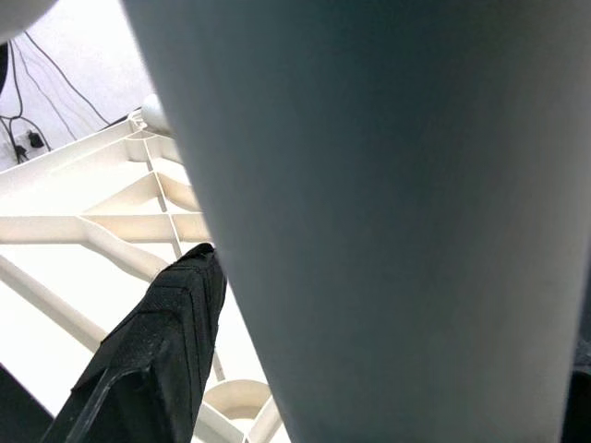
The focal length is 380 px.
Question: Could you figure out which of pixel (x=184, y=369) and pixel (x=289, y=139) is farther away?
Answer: pixel (x=184, y=369)

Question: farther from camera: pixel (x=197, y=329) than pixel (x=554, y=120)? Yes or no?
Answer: yes

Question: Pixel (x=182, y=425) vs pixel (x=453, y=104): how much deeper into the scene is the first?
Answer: about 2.5 cm

